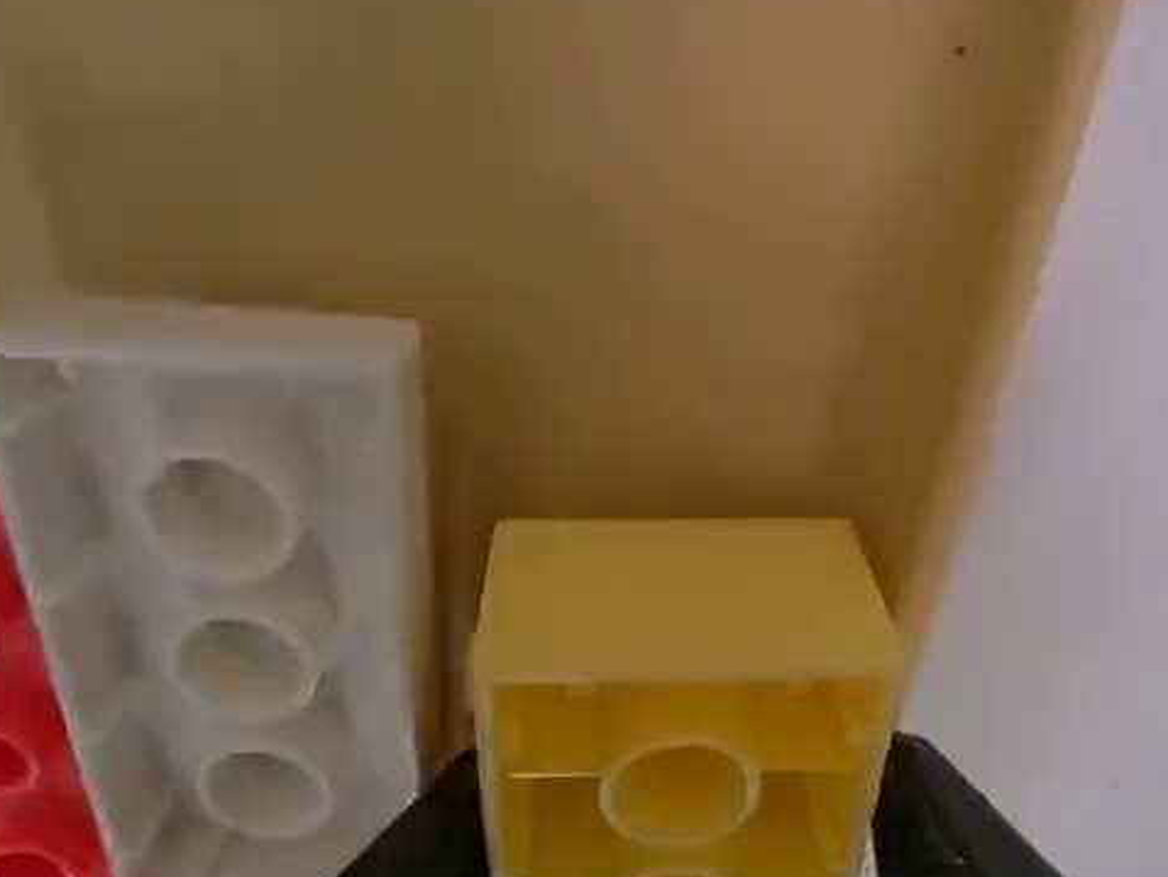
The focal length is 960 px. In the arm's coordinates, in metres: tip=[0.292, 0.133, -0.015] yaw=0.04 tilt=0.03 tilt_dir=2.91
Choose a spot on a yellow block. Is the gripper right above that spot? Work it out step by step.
Yellow block: pixel (695, 607)
Going straight down, the gripper lands at: (695, 792)
Gap right in the picture ≈ 0.001 m
Gap up in the picture ≈ 0.029 m
Picture right, in the arm's axes = (cos(yaw), sin(yaw)) = (cos(0.04), sin(0.04)) = (0.999, 0.040)
Picture up, in the arm's axes = (-sin(yaw), cos(yaw)) = (-0.040, 0.999)
Move = gap right * picture right + gap up * picture up = 0.001 * (0.999, 0.040) + 0.029 * (-0.040, 0.999) = (0.000, 0.029) m
Target = tip + move = (0.292, 0.133) + (0.000, 0.029) = (0.292, 0.162) m
Distance to move = sqrt(0.000^2 + 0.029^2) = 0.029 m
Lined up (within 0.02 m)? 0.029 >= 0.02, so no
